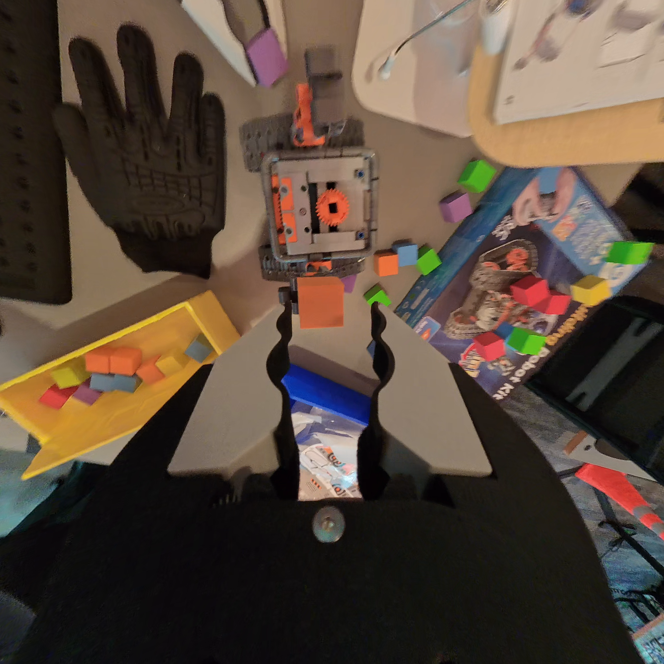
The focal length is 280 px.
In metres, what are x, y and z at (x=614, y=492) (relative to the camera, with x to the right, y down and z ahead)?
(2.263, 1.289, 2.230)

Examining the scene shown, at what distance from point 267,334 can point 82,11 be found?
1.238 feet

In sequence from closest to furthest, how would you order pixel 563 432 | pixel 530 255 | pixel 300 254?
1. pixel 300 254
2. pixel 530 255
3. pixel 563 432

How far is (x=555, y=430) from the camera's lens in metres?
2.24

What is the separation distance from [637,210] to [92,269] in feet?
7.91

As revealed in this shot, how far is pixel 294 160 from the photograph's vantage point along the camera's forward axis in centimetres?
22.2

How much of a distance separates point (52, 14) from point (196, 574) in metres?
0.44

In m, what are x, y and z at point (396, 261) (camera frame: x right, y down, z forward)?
(0.083, -0.091, 0.359)

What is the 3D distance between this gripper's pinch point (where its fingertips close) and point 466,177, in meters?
0.30

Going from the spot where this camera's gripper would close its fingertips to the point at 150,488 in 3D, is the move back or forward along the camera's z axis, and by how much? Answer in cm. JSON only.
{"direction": "back", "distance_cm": 9.4}

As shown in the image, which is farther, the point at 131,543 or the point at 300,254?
the point at 300,254

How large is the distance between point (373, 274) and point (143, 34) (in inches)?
12.86

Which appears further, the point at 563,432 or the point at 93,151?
the point at 563,432

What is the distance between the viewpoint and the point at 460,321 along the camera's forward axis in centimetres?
37.0

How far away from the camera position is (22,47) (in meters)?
0.24

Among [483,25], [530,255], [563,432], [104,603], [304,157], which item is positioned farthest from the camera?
[563,432]

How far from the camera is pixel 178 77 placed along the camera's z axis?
0.26 m

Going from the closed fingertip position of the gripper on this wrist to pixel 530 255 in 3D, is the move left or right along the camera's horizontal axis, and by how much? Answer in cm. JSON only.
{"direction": "right", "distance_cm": 24.5}

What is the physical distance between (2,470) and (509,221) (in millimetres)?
2661

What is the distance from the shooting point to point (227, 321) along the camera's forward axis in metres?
0.38

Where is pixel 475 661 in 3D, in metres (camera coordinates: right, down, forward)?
(0.019, 0.043, 0.036)

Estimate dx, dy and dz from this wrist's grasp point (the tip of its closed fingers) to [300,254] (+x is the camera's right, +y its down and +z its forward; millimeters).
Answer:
(-29, -56, 102)

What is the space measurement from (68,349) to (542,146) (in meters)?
0.54

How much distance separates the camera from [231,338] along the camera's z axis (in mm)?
358

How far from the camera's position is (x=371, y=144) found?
0.32m

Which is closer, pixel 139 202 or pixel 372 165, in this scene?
pixel 372 165

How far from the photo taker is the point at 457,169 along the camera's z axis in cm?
34.8
